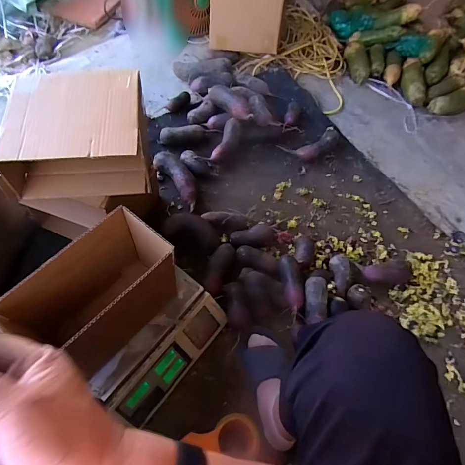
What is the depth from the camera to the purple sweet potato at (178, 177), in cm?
101.7
